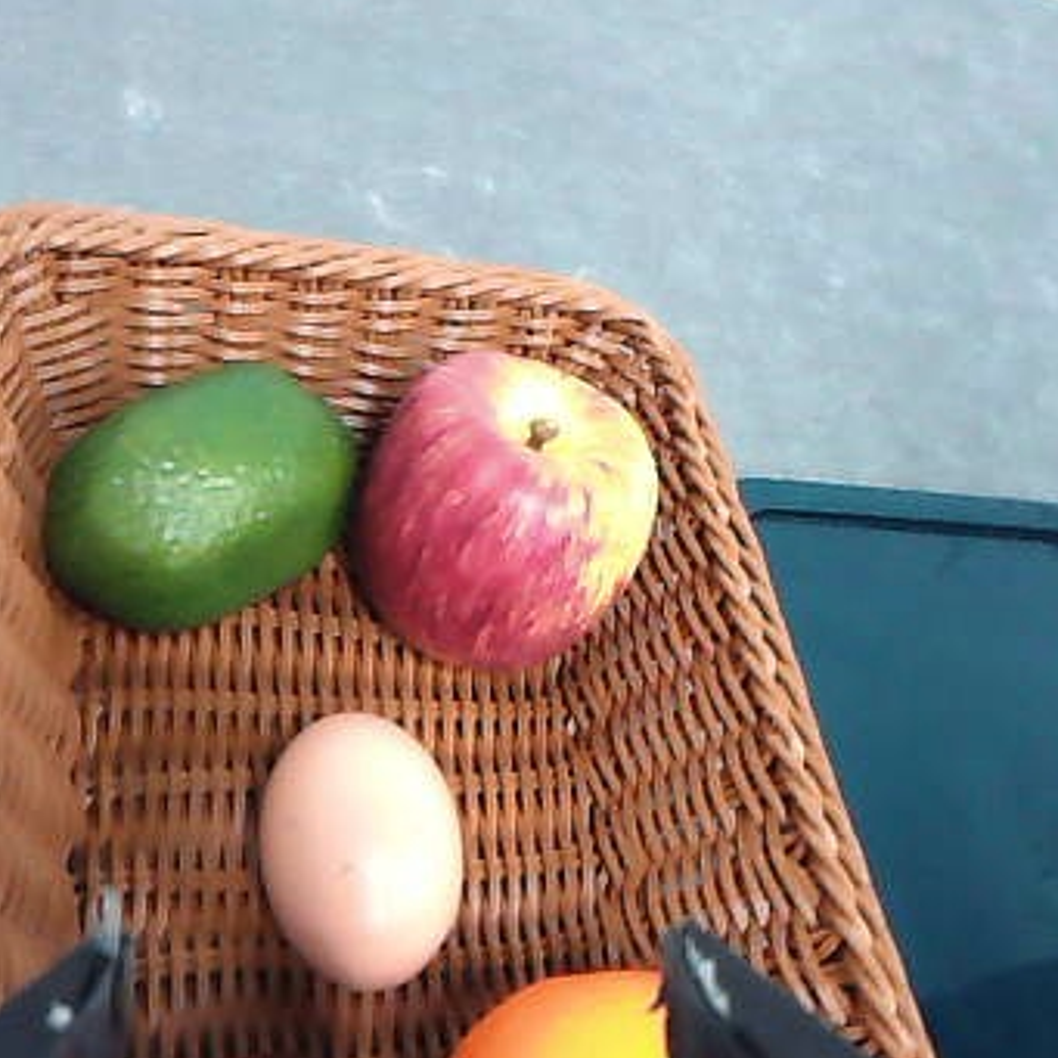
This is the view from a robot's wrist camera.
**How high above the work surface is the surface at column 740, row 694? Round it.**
6 centimeters

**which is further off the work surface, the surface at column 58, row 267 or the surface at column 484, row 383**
the surface at column 484, row 383

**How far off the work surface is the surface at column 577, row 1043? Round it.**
7 centimeters

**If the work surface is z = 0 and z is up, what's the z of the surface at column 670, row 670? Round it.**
4 centimeters

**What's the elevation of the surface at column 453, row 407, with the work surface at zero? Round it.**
8 centimeters

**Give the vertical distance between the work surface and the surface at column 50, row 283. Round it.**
5 centimeters

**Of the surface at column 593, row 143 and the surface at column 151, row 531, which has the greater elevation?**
the surface at column 151, row 531

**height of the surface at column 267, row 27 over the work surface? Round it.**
0 centimeters

